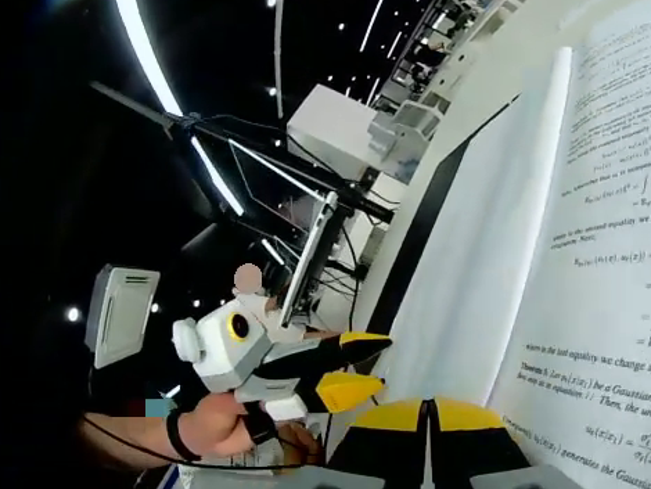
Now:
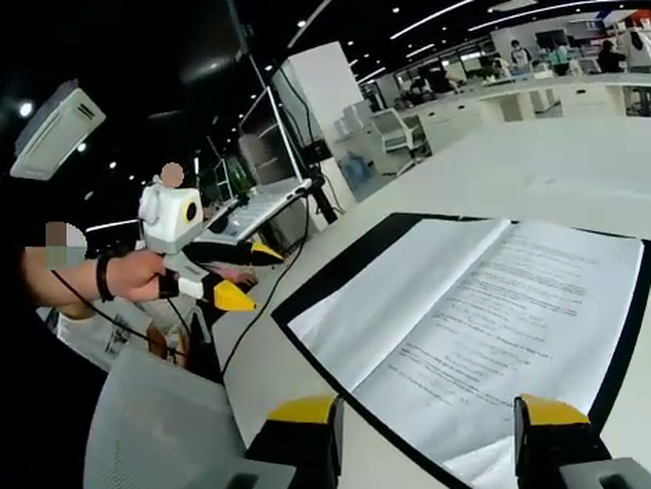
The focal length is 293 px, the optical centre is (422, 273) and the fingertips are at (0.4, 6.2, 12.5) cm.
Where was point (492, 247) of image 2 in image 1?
[574, 80]
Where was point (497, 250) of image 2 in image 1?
[587, 74]
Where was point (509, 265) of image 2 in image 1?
[625, 72]
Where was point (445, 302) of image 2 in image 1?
[565, 202]
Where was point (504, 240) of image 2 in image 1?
[585, 60]
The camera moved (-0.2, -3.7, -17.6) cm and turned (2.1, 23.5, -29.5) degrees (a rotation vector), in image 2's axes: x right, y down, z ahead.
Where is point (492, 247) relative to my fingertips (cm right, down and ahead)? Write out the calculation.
Same point in image 1: (574, 80)
Lens distortion: too large to triangulate
Estimated depth: about 35.3 cm
Right of the camera: about 8.6 cm
Down from the camera: about -3.2 cm
Offset = (right, down, depth) - fingertips = (8.6, -3.2, 35.3) - (0.4, 6.2, 12.5) = (8.2, -9.4, 22.8) cm
Would closing now pinch that exact spot? no
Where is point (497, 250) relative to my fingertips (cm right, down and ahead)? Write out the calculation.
Same point in image 1: (587, 74)
Lens distortion: too large to triangulate
Estimated depth: about 34.4 cm
Right of the camera: about 9.1 cm
Down from the camera: about -2.8 cm
Offset = (right, down, depth) - fingertips = (9.1, -2.8, 34.4) - (0.4, 6.2, 12.5) = (8.7, -9.0, 21.9) cm
Would closing now pinch that exact spot? no
